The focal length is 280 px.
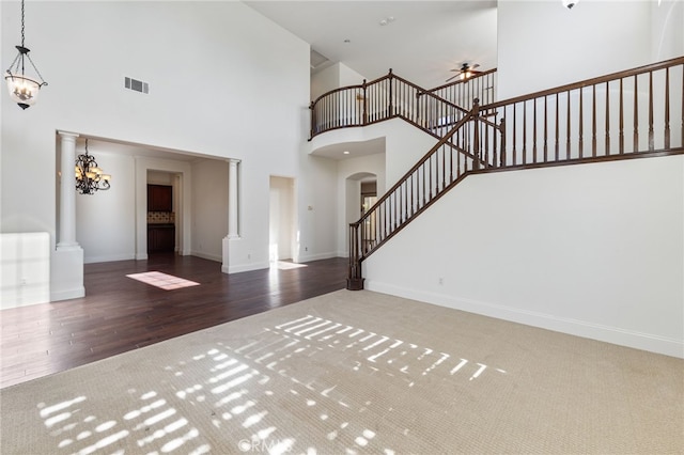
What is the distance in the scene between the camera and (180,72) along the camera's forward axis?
549 centimetres

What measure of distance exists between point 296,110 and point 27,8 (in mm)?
4915

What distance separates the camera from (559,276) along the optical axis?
3.17 m

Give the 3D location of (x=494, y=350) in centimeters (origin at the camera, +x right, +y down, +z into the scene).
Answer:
(147, 119, 270)

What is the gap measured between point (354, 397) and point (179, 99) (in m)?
6.00

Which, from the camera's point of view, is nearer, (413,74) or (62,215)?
(62,215)

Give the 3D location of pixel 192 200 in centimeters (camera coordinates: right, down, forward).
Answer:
(-495, -90, 933)

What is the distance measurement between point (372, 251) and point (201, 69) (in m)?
5.10

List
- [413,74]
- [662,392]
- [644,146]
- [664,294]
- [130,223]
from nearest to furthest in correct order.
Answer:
1. [662,392]
2. [664,294]
3. [644,146]
4. [130,223]
5. [413,74]

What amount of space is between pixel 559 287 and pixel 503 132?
205cm

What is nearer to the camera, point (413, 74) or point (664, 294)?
point (664, 294)

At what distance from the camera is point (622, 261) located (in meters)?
2.83

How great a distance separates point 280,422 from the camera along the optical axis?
174 centimetres

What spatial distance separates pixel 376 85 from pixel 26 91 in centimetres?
705

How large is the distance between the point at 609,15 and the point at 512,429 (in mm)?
5738

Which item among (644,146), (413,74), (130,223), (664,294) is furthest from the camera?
(413,74)

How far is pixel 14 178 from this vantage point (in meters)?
3.85

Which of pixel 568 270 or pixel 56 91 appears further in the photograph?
pixel 56 91

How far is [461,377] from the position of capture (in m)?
2.24

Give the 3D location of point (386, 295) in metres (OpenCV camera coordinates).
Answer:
(0.72, 1.10, 4.55)

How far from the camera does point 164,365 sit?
2393 mm

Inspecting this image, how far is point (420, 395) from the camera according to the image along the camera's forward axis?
201 cm

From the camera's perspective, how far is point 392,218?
20.3ft
